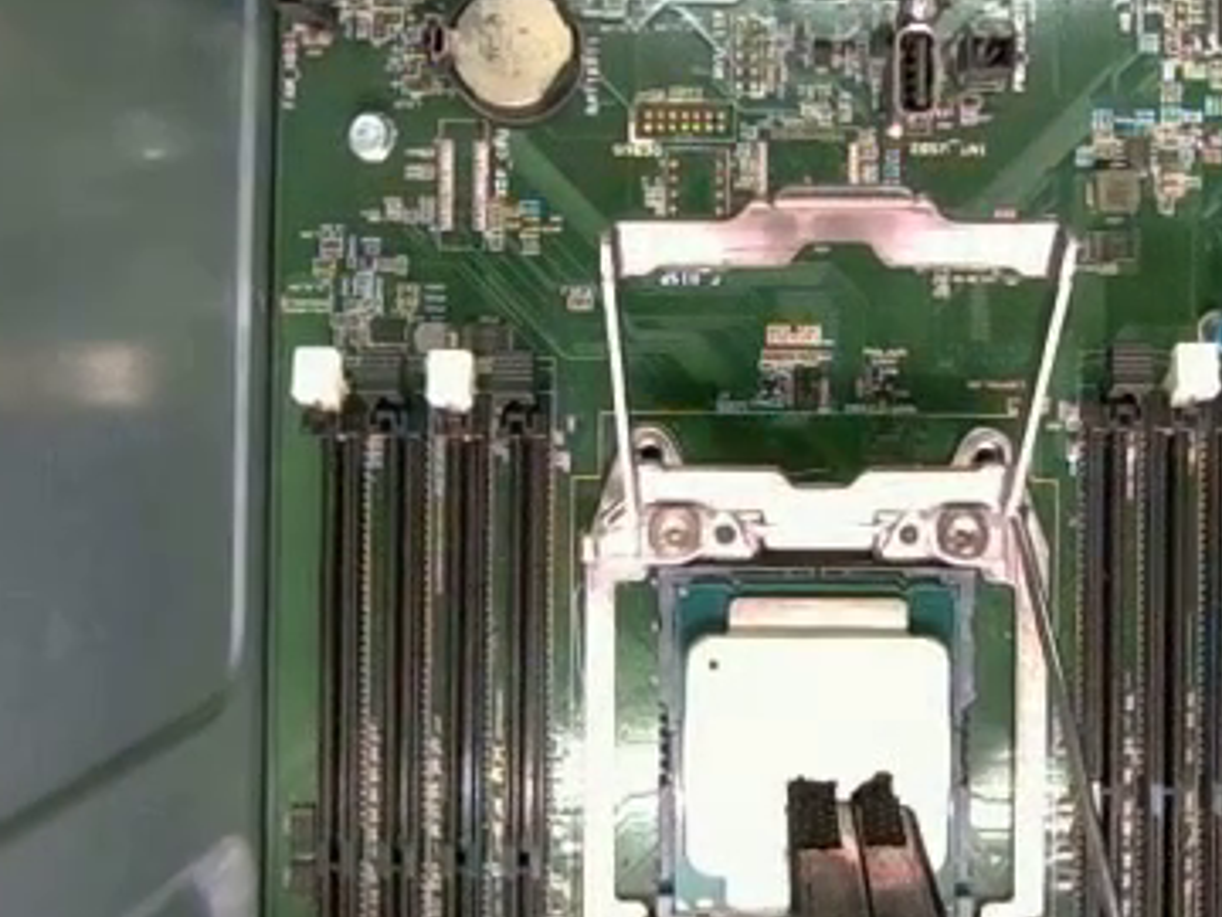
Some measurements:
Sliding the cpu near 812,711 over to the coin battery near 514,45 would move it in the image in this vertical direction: up.
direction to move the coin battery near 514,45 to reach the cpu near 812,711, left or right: right
